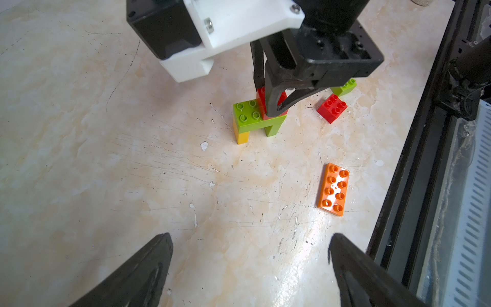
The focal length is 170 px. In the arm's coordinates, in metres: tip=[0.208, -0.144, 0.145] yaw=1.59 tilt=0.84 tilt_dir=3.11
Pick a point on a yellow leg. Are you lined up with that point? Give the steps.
Yellow leg: at (241, 137)
Where the gripper would land, going straight down: (241, 229)
Offset right in the image ≈ -0.002 m
Offset up in the image ≈ 0.112 m
Image right, in the arm's axes = (cos(yaw), sin(yaw)) = (cos(1.59), sin(1.59)) = (-0.019, 1.000)
Image up, in the arm's axes = (-sin(yaw), cos(yaw)) = (-1.000, -0.019)
Move = offset right · image right + offset up · image up = -0.002 · (-0.019, 1.000) + 0.112 · (-1.000, -0.019) = (-0.112, -0.004) m
Target = tip + move = (0.208, -0.144) + (-0.112, -0.004) = (0.096, -0.148) m
Length of the move = √((-0.112)² + (-0.004)²) = 0.112 m
Lined up (within 0.02 m)? 0.112 ≥ 0.02, so no
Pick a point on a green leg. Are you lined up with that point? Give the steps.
Green leg: at (274, 129)
Where the gripper would land, going straight down: (241, 229)
Offset right in the image ≈ 0.046 m
Offset up in the image ≈ 0.124 m
Image right, in the arm's axes = (cos(yaw), sin(yaw)) = (cos(1.59), sin(1.59)) = (-0.019, 1.000)
Image up, in the arm's axes = (-sin(yaw), cos(yaw)) = (-1.000, -0.019)
Move = offset right · image right + offset up · image up = 0.046 · (-0.019, 1.000) + 0.124 · (-1.000, -0.019) = (-0.125, 0.044) m
Target = tip + move = (0.208, -0.144) + (-0.125, 0.044) = (0.083, -0.100) m
Length of the move = √((-0.125)² + 0.044²) = 0.133 m
Lined up (within 0.02 m)? 0.133 ≥ 0.02, so no
